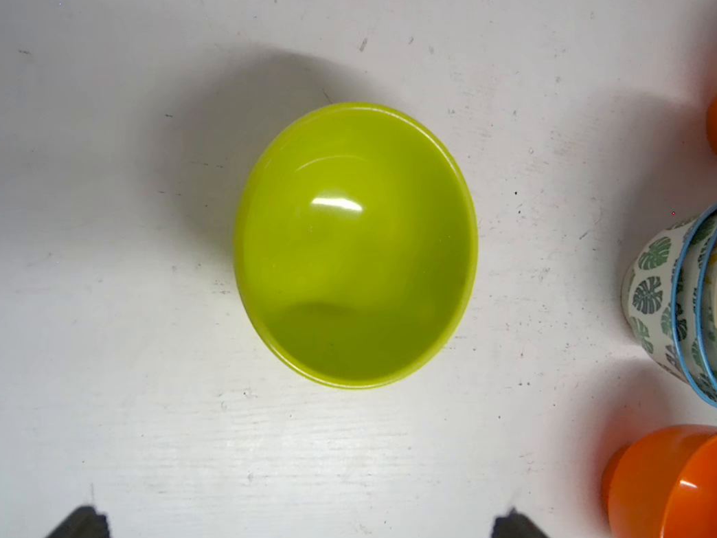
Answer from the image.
Operator: Taking 10 cm as the threshold, is the point at (94,11) beyond it from the camera? Yes or no?
Robot: Yes
Operator: How much distance separates the camera from the point at (656,464)? I need it in cm. Round it. Digits only.
Robot: 30
Operator: I'd like the distance from the camera to the point at (369,508). I need it in cm. Round it. Digits only.
Robot: 26
Operator: Let me check the distance from the point at (94,11) to the point at (590,130). I need it in cm. Round it. Digits only.
Robot: 30
Operator: Compute the depth of the point at (590,130) in camera coordinates. I need it in cm. Round it. Digits only.
Robot: 32
Operator: Camera-to-point at (26,265) range? I need it in cm. Round it. Digits only.
Robot: 19
